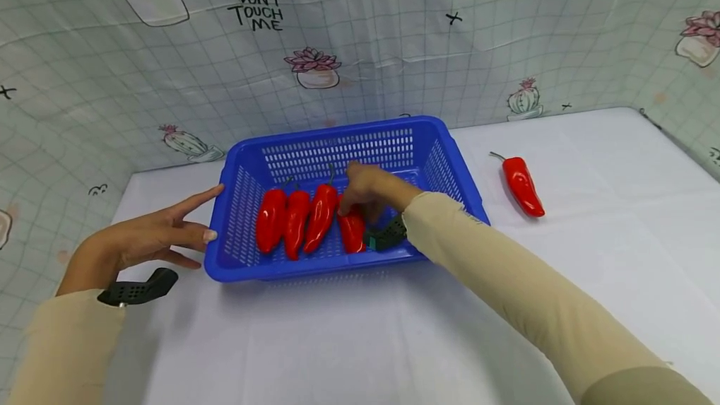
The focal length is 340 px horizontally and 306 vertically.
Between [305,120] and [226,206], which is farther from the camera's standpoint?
[305,120]

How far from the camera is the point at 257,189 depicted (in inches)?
22.36

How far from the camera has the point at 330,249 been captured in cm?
52.8

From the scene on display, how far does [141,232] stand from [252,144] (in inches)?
9.03

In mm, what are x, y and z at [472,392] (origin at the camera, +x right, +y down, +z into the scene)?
(126, 235, 400)

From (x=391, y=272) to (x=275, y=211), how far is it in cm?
20.6

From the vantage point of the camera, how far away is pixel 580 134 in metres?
0.635

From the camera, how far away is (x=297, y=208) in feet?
1.778

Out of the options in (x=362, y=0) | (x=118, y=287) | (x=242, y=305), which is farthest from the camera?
(x=242, y=305)

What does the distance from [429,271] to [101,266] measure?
389 millimetres

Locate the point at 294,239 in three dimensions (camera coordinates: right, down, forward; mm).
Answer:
(-97, 60, 511)

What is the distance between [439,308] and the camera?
18.30 inches

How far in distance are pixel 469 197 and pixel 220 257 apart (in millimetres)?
324

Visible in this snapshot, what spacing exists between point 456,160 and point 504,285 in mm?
238

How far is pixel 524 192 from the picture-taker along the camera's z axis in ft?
1.756

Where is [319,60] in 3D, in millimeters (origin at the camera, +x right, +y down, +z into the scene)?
(-60, -235, 500)

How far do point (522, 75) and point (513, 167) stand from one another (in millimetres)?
174

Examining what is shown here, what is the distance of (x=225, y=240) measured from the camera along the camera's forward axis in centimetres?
45.3

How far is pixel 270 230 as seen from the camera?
527mm

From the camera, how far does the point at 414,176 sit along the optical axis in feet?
1.993

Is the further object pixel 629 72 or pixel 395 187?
pixel 629 72

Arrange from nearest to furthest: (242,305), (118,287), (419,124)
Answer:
1. (118,287)
2. (242,305)
3. (419,124)

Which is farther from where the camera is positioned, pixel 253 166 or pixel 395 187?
pixel 253 166
